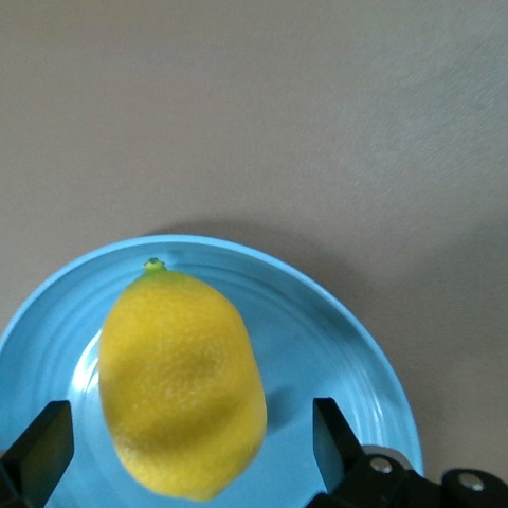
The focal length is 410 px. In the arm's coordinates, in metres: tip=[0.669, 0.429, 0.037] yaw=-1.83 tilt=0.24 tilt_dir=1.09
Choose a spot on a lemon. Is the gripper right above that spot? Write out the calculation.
Lemon: at (182, 382)
Going straight down, the gripper lands at: (193, 404)
Gap right in the image ≈ 0.006 m, ignoring height (the point only appears left of the landing spot because of the viewpoint)
Gap up in the image ≈ 0.021 m
Image right, in the arm's axes = (cos(yaw), sin(yaw)) = (cos(-1.83), sin(-1.83)) = (-0.256, -0.967)
Image up, in the arm's axes = (-sin(yaw), cos(yaw)) = (0.967, -0.256)
Move = gap right × image right + gap up × image up = 0.006 × (-0.256, -0.967) + 0.021 × (0.967, -0.256) = (0.019, -0.011) m
Goal = tip + move = (0.669, 0.429) + (0.019, -0.011) = (0.688, 0.418) m
Distance to move = √(0.019² + (-0.011)²) = 0.022 m
Lined up (within 0.02 m)? 0.022 ≥ 0.02, so no
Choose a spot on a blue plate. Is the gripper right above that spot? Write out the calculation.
Blue plate: at (29, 360)
Going straight down, the gripper lands at: (193, 404)
Gap right in the image ≈ -0.084 m
Gap up in the image ≈ 0.010 m
Image right, in the arm's axes = (cos(yaw), sin(yaw)) = (cos(-1.83), sin(-1.83)) = (-0.256, -0.967)
Image up, in the arm's axes = (-sin(yaw), cos(yaw)) = (0.967, -0.256)
Move = gap right × image right + gap up × image up = -0.084 × (-0.256, -0.967) + 0.010 × (0.967, -0.256) = (0.031, 0.079) m
Goal = tip + move = (0.669, 0.429) + (0.031, 0.079) = (0.700, 0.508) m
Distance to move = √(0.031² + 0.079²) = 0.085 m
Lined up (within 0.02 m)? 0.085 ≥ 0.02, so no
